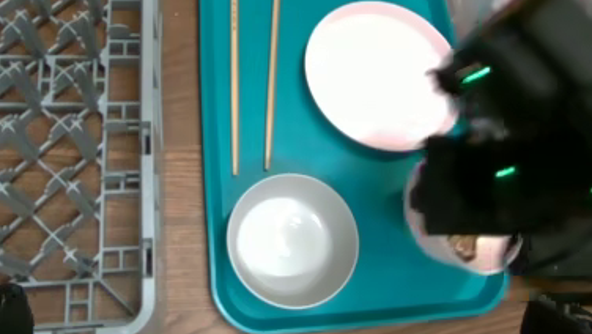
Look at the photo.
<question>how far away is the spot at (288, 292) from the camera in this shot
1) 87.6 cm
2) 48.4 cm</question>
<answer>2</answer>
<question>Depth ordering question: the spot at (74, 257) in front of the spot at (411, 117) relative to the camera?
1) Yes
2) No</question>
<answer>1</answer>
<question>is the spot at (340, 293) closer than 80 cm to the camera
1) No
2) Yes</question>
<answer>2</answer>
<question>Need depth of the spot at (148, 254) from the camera.
1) 4.6 cm
2) 18.8 cm
3) 9.3 cm
4) 38.2 cm</question>
<answer>4</answer>
